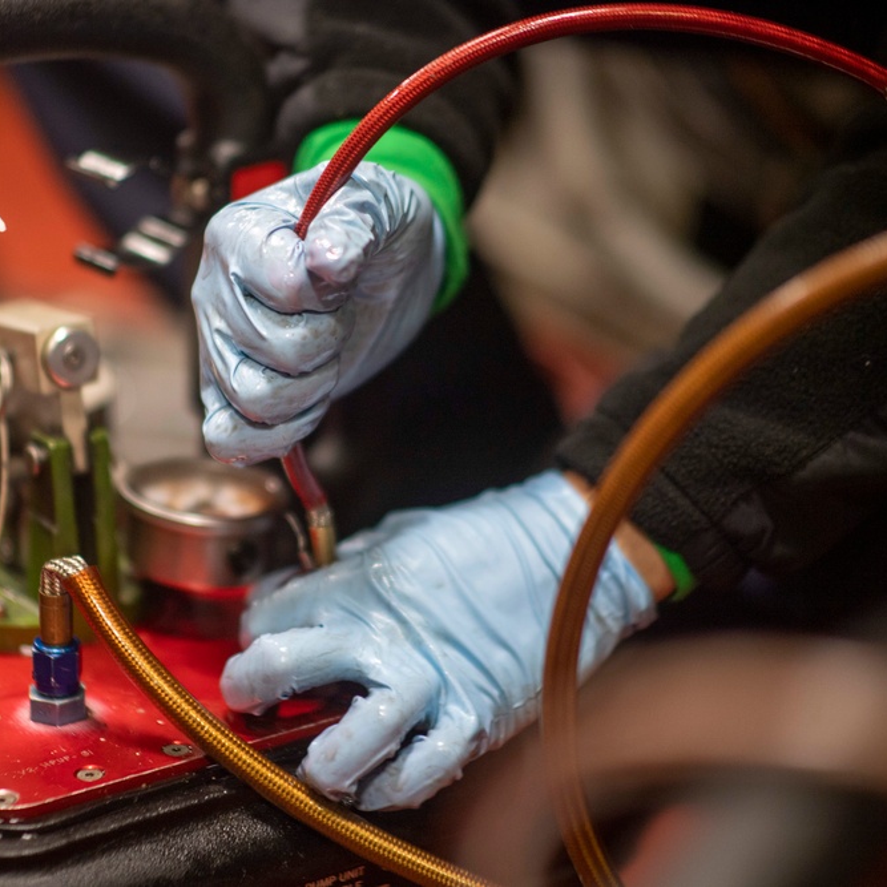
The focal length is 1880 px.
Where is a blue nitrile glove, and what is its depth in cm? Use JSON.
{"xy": [430, 636], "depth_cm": 70.9}
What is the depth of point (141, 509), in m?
0.774
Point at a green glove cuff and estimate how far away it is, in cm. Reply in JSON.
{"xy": [418, 170], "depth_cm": 81.5}
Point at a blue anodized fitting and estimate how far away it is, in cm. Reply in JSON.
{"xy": [56, 658], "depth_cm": 69.3}
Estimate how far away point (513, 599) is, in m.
0.727
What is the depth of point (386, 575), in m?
0.720
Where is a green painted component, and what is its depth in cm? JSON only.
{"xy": [105, 513], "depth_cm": 77.9}
